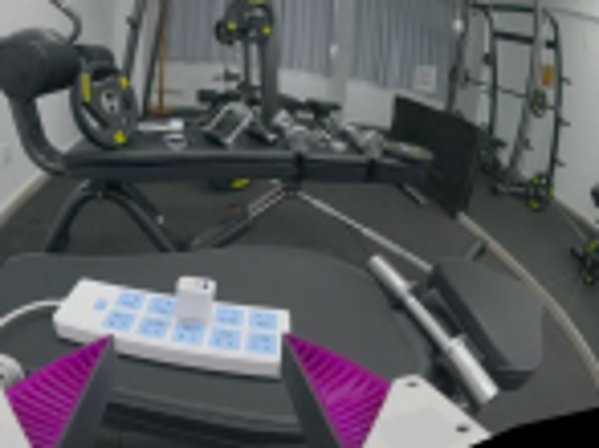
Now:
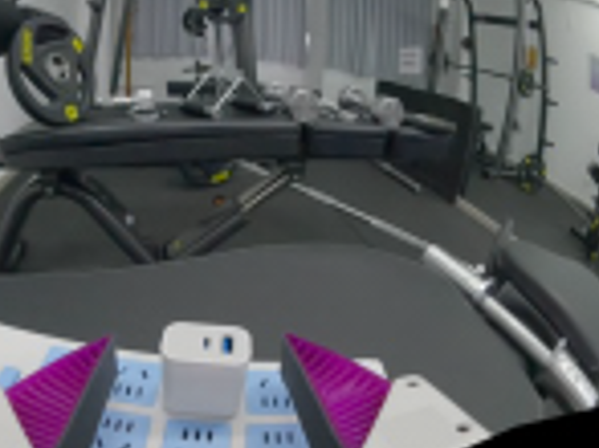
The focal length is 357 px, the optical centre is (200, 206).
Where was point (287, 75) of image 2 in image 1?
[313, 84]
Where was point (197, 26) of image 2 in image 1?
[227, 37]
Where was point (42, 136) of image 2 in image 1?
[96, 156]
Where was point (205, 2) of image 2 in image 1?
[233, 22]
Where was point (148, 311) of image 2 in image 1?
[172, 278]
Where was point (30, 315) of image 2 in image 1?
[105, 278]
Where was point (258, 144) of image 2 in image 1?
[260, 169]
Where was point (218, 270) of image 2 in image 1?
[214, 259]
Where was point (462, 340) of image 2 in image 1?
[359, 315]
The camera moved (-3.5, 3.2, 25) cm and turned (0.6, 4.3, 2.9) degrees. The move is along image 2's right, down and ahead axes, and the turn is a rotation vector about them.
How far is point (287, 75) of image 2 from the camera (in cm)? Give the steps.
Same point in image 1: (313, 84)
Lens distortion: too large to triangulate
Depth by eye: about 437.3 cm
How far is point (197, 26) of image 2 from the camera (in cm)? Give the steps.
Same point in image 1: (227, 37)
Lens distortion: too large to triangulate
Depth by eye: about 300.9 cm
